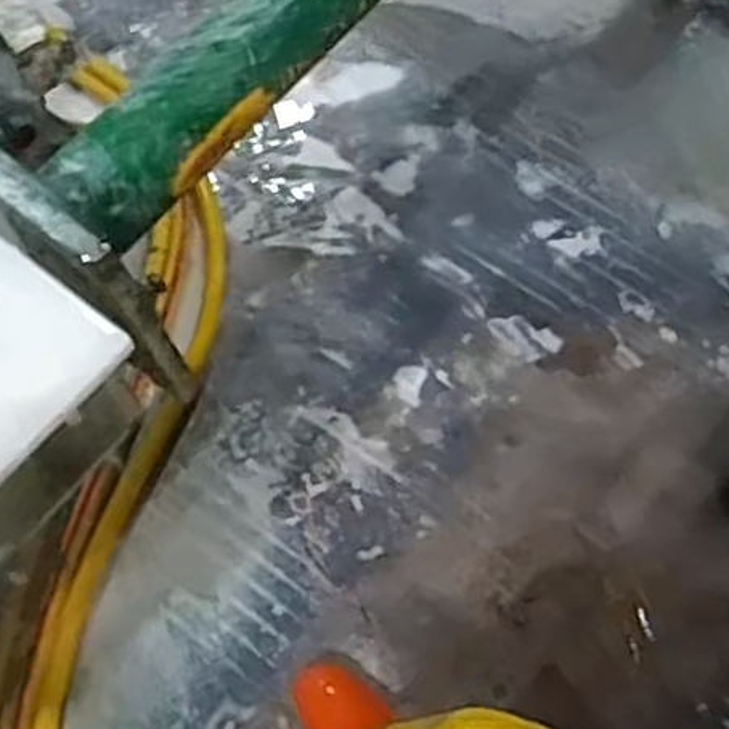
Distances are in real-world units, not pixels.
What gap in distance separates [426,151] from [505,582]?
0.66 m

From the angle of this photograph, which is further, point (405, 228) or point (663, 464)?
point (405, 228)

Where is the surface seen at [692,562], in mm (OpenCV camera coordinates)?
(397, 240, 1266)

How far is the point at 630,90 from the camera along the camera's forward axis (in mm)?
1625

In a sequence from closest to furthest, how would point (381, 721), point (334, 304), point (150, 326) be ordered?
point (150, 326) < point (381, 721) < point (334, 304)

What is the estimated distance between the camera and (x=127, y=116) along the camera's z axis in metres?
0.81

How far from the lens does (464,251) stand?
1510 mm

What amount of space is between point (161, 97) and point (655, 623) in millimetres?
838

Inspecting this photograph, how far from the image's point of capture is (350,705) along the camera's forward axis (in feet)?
3.96

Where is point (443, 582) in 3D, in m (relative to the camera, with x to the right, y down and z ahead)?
(0.098, 0.267, 1.299)

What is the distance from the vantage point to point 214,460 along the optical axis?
1.37 meters

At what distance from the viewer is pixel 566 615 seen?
4.157 ft

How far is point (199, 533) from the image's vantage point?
131.7 centimetres

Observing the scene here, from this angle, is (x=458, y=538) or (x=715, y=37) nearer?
(x=458, y=538)

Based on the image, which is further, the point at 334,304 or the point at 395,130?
the point at 395,130

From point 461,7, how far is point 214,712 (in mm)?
1170

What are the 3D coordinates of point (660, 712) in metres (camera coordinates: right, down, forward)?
(0.343, 0.403, 1.215)

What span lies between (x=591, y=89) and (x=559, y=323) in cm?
42.5

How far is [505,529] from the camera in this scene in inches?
52.27

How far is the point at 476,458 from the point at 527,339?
6.95 inches

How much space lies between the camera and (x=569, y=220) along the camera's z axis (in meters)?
1.52

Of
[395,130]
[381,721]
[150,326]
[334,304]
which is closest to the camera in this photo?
[150,326]

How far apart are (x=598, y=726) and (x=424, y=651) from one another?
0.719 feet
